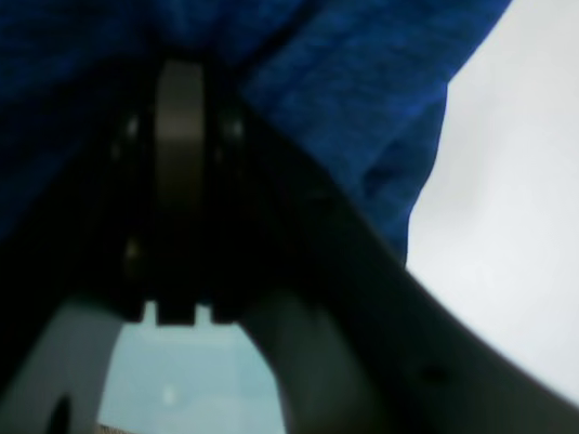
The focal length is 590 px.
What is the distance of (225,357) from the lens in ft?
0.464

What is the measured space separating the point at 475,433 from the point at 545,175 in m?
0.089

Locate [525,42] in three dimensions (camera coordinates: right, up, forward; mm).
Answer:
(46, 35, 124)

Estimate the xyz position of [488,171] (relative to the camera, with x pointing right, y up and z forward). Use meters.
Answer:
(0.040, 0.010, 0.132)

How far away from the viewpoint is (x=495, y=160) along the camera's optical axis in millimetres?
131

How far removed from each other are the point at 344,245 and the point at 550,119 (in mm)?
74

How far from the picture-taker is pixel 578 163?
132 mm

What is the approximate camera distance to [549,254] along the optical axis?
0.451 ft

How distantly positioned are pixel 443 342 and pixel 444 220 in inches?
2.85

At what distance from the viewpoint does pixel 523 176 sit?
132 mm

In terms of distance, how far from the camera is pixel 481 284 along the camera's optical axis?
13.9cm

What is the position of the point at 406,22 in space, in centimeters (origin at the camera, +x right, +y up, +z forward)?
(2.1, 3.6, 11.1)

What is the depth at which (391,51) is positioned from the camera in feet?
0.367

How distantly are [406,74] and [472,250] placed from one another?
44 mm

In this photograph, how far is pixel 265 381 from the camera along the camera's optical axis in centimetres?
14.4

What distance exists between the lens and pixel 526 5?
121mm
